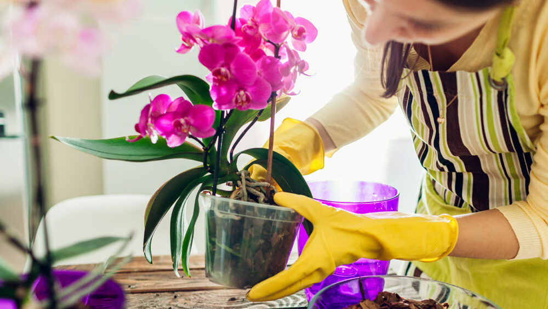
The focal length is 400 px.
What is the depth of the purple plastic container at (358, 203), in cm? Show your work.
Edge pixels: (310, 181), (309, 302)
True size: about 21.4 cm
Size in the image = sqrt((310 - 309)^2 + (302 - 181)^2) = 121 px
Depth = focal length * true size / size in the image = 400 * 21.4 / 121 = 70.7 cm
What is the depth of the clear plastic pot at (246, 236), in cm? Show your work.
Edge pixels: (205, 220), (302, 220)
True size: about 12.3 cm
Size in the image = 302 - 205 = 97 px
Depth = focal length * true size / size in the image = 400 * 12.3 / 97 = 50.7 cm
